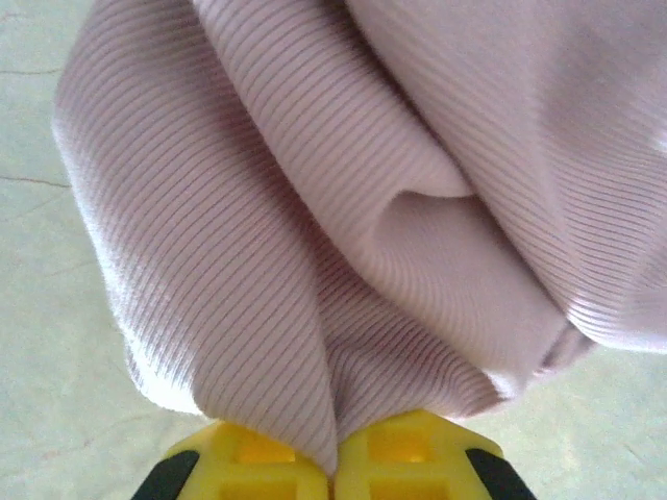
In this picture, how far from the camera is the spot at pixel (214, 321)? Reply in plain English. From the lens, the spot at pixel (214, 321) is about 0.063 m away.
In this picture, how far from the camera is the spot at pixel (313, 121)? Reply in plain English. From the lens, the spot at pixel (313, 121) is about 0.061 m away.
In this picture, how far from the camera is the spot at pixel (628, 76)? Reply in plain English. From the lens, the spot at pixel (628, 76) is about 0.086 m away.
